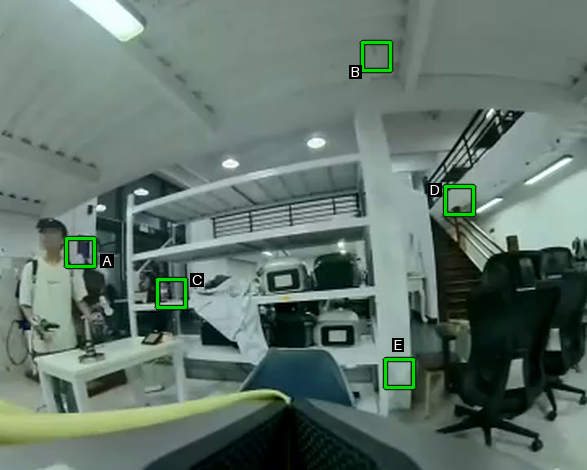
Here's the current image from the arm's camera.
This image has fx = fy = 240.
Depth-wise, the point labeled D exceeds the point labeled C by 9.4 feet.
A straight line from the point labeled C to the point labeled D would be 19.4 feet long.
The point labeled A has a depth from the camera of 13.3 feet.
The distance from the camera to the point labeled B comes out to 6.1 feet.
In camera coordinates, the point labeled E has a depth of 5.3 feet.
